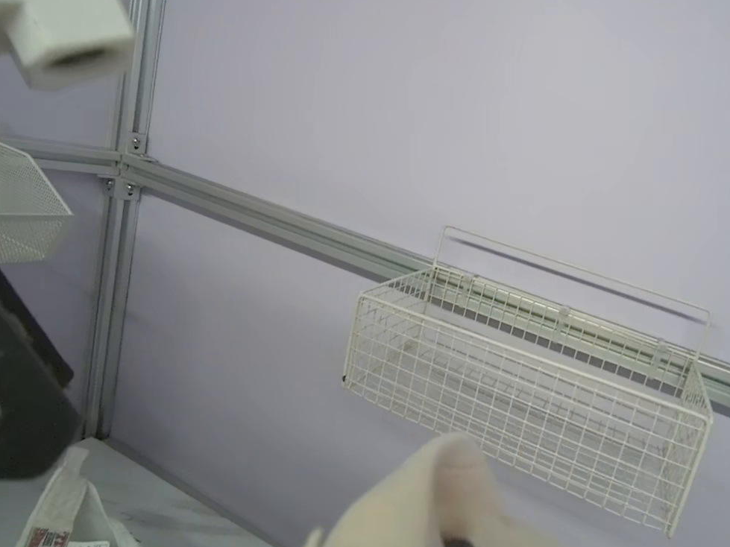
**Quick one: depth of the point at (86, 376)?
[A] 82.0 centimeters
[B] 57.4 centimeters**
[A] 82.0 centimeters

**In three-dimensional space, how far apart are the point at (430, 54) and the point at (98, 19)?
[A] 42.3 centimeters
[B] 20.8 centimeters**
[A] 42.3 centimeters

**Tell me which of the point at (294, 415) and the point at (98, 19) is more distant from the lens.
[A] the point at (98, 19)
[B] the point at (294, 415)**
[B] the point at (294, 415)

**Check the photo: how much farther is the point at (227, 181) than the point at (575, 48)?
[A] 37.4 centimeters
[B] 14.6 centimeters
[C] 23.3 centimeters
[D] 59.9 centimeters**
[C] 23.3 centimeters

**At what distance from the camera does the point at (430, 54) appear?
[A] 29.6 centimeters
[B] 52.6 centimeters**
[B] 52.6 centimeters

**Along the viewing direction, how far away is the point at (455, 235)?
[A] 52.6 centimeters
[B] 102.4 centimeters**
[A] 52.6 centimeters

